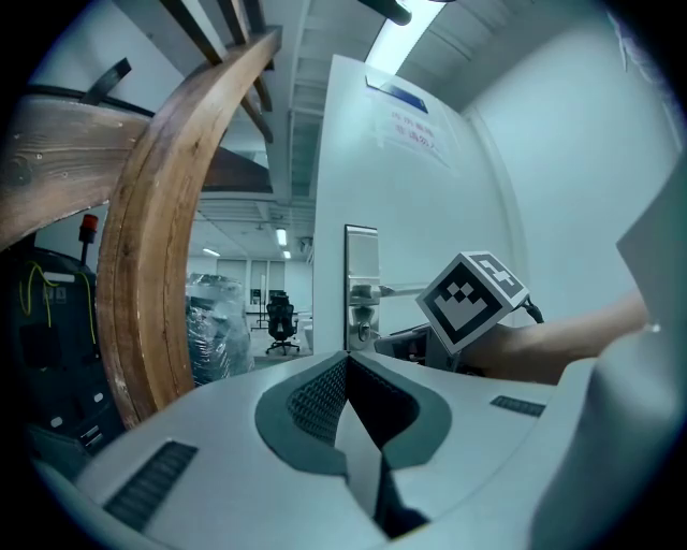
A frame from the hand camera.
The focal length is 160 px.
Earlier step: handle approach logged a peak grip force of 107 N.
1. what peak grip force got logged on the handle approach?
The logged peak grip force was 107 N.
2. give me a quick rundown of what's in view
A gripper with dark textured pads is in the foreground, facing a pale door with a metal handle plate and a paper notice. A person's arm and a black-and-white marker cube are on the right, and a curved wooden beam stands on the left. Past the door there's a room with a black office chair, something wrapped in clear plastic and ceiling lights.
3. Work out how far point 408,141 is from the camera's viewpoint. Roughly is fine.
0.4 metres
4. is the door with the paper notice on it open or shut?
It's open, with the room beyond visible past its edge.
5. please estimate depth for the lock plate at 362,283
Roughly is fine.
0.3 metres
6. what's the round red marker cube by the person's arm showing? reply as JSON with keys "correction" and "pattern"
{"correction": "the marker cube is black and white, not round or red", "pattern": "blocky black-and-white fiducial markers"}
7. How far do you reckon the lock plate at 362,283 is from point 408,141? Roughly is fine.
0.4 metres
